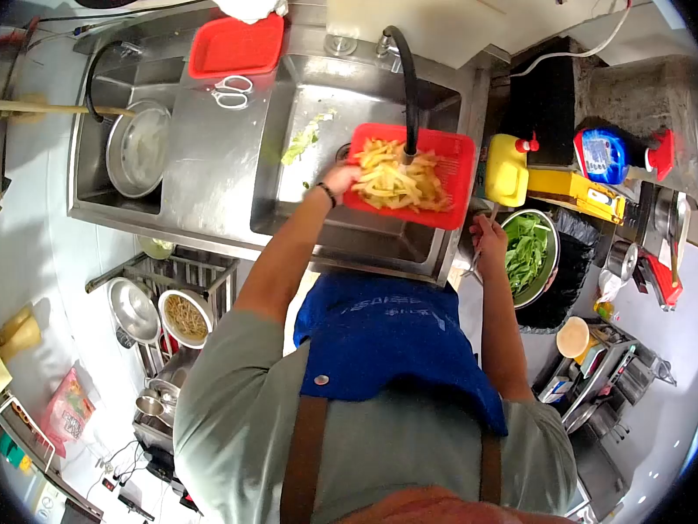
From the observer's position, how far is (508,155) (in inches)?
23.33

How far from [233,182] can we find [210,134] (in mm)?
155

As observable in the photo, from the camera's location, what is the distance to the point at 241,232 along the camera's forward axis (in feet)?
2.221

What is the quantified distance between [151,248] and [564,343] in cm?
289.8

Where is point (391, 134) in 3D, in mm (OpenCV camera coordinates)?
(99, -290, 558)

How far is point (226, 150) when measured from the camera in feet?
1.979

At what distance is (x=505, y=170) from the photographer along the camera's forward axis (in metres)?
0.598

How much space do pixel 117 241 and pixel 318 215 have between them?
1159mm

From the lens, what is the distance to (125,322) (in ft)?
3.296

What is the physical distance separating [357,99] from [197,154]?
56.1cm

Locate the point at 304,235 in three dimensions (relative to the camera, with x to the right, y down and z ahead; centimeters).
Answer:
(-8.2, -5.0, 49.5)

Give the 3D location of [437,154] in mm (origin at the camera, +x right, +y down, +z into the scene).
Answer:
(196, -232, 529)

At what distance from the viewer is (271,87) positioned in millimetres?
555

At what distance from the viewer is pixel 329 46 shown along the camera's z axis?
1.665ft

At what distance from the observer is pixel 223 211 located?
65.0 cm

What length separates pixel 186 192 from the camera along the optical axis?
62.5 cm
